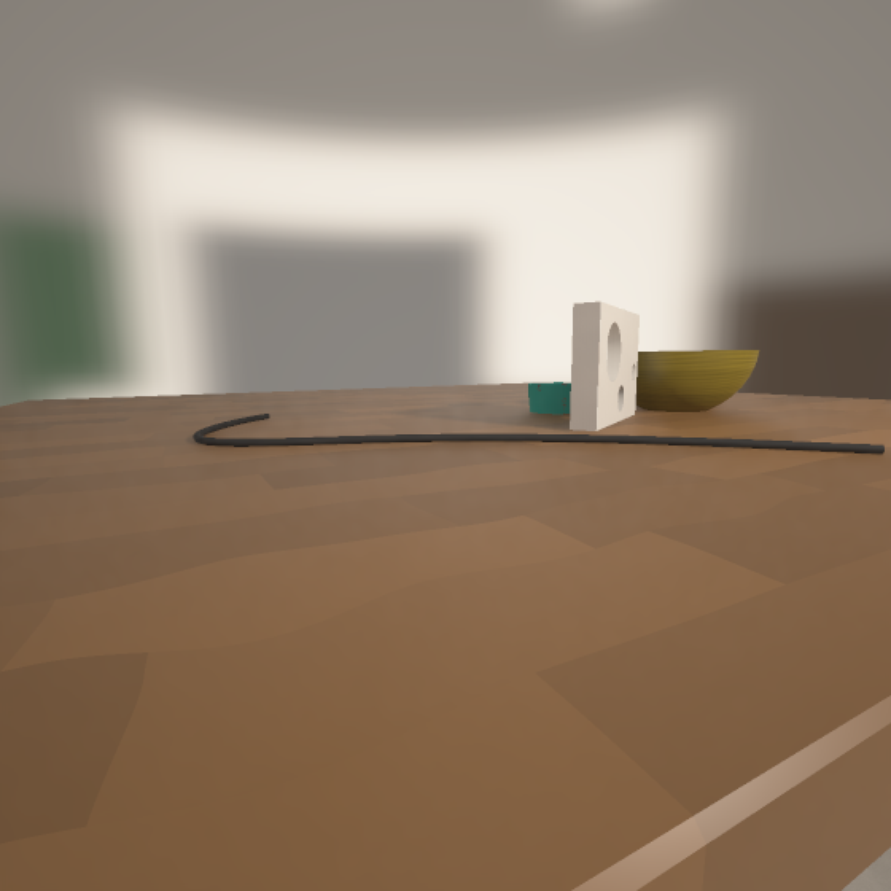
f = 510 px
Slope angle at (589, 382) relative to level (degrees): 89
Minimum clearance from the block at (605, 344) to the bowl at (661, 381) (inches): 0.3
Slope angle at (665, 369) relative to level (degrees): 72
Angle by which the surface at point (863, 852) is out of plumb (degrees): 0
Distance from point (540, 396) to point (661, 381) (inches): 4.7
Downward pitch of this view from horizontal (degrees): 9
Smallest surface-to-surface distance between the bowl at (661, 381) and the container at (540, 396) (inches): 1.4
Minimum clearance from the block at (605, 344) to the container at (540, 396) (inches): 1.2
